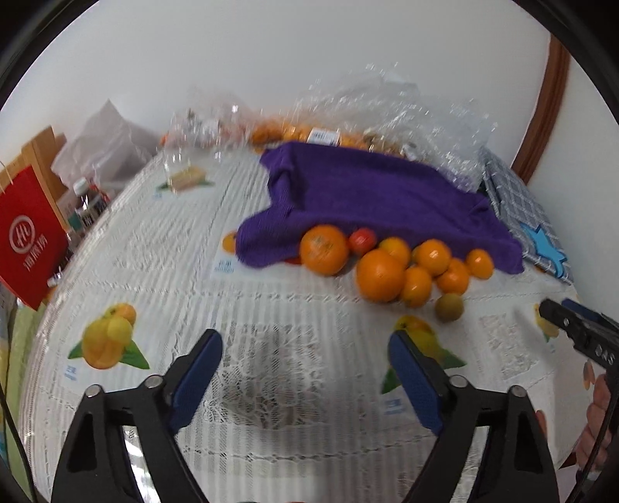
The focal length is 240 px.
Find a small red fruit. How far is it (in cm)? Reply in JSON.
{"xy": [362, 240], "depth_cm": 18.8}
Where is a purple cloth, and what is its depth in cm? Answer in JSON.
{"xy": [349, 189], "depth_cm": 30.2}
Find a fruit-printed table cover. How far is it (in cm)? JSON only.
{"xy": [293, 420], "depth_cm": 12.3}
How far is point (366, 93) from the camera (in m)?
0.387
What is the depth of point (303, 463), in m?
0.105
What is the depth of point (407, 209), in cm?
29.0
